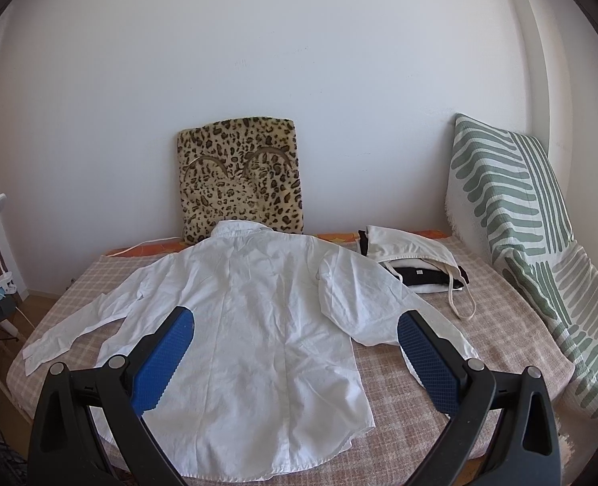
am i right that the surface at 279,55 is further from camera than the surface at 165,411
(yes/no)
Yes.
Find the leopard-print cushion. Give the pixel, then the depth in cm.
240,180, 67.5 centimetres
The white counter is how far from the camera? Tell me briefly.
There isn't a white counter in this view.
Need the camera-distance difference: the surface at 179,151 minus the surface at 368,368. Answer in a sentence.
Compared with the surface at 368,368, the surface at 179,151 is farther from the lens by 33.2 centimetres.
